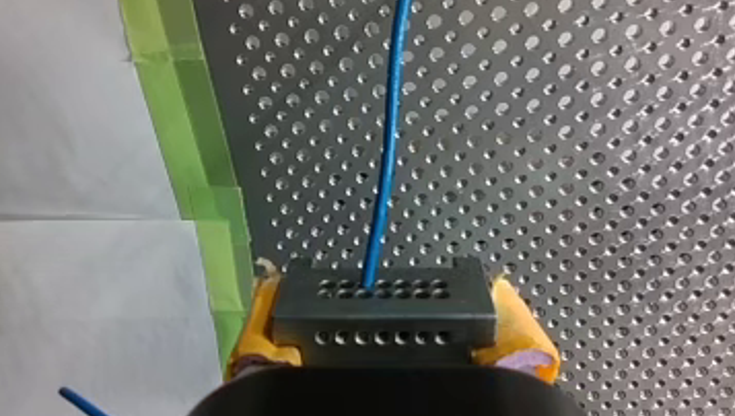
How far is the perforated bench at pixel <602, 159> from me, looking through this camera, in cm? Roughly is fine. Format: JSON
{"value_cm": 42}
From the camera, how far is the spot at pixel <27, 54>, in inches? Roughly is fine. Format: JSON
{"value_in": 17}
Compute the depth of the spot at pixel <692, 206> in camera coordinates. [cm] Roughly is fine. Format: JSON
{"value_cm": 43}
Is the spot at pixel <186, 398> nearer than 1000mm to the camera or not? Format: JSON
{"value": true}
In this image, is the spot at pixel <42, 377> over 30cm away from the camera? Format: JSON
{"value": true}
